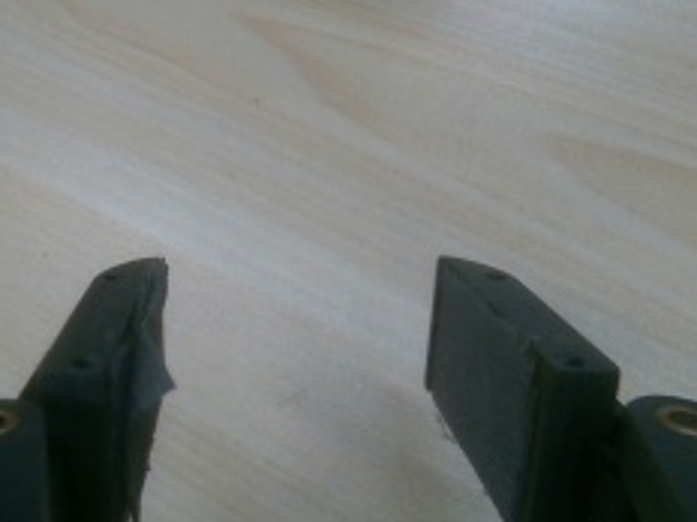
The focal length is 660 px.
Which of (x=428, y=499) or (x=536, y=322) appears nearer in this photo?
(x=536, y=322)

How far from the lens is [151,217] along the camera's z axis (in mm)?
155

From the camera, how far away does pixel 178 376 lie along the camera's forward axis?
0.14 metres

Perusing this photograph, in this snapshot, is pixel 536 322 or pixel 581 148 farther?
pixel 581 148

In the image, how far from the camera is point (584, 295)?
151 millimetres

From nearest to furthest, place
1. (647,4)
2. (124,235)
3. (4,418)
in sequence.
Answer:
(4,418)
(124,235)
(647,4)

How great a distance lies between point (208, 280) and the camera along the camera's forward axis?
0.487 ft

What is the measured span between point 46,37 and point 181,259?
0.277ft

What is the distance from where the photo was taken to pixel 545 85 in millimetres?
174

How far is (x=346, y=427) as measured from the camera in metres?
0.14

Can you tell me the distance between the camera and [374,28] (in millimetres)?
180

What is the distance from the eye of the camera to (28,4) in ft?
0.60

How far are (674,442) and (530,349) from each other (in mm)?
16

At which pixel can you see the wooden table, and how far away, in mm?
(356, 70), 174 mm

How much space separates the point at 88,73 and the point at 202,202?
55 mm

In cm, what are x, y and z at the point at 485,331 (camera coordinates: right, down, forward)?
(1.6, 0.9, 8.5)

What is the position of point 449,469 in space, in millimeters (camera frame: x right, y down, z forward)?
(19, 41, 134)
